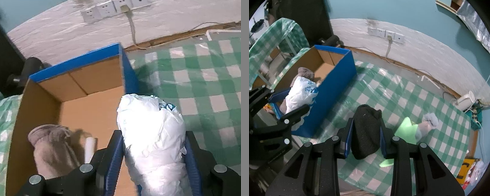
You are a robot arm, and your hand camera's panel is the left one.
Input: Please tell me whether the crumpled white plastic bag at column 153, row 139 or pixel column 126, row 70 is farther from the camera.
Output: Pixel column 126, row 70
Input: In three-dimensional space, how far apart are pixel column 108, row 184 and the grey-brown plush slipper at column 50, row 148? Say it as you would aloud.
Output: Two hundred twenty-seven millimetres
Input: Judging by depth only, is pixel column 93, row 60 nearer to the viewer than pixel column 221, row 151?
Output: No
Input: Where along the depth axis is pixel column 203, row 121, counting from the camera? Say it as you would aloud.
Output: Two hundred seventy-four millimetres
